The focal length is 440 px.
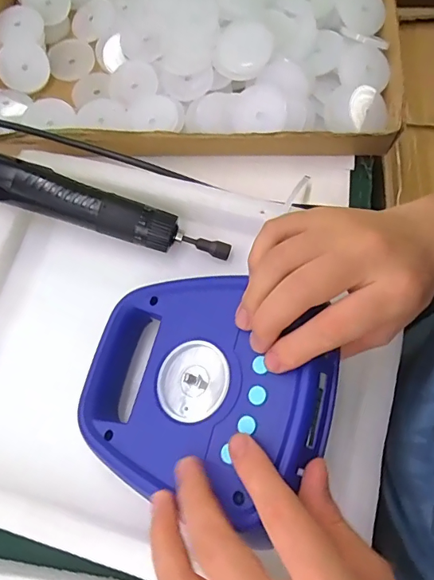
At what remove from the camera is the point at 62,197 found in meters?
0.367

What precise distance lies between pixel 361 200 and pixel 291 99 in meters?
0.116

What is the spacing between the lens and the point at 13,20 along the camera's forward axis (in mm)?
460

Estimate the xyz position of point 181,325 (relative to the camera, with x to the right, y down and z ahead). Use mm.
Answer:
(-25, 25, 314)

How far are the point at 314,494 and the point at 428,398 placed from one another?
13.4 cm

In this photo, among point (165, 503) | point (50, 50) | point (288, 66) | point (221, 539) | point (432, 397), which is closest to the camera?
point (221, 539)

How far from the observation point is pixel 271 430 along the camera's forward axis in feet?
0.847

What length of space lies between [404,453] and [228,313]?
0.553 feet

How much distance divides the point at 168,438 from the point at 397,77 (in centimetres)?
37.6

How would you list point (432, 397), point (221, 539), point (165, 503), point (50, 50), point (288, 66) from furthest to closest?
point (50, 50), point (288, 66), point (432, 397), point (165, 503), point (221, 539)

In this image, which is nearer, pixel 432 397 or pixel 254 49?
pixel 432 397

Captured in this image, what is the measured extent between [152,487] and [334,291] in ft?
0.530

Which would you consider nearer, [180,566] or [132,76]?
[180,566]

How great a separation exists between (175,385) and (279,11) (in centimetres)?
38.1

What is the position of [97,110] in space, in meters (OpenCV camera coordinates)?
(-0.119, -0.179, 0.436)

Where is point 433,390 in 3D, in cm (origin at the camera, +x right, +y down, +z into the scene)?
(15.7, 7.3, 32.5)

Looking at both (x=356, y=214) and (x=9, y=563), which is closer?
(x=356, y=214)

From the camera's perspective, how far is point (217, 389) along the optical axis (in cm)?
28.7

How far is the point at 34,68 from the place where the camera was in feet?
1.487

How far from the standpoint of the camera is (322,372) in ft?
0.902

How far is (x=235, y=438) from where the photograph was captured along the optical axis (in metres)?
0.261

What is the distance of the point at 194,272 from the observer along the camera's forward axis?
385 mm

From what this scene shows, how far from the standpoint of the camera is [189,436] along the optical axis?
0.282m
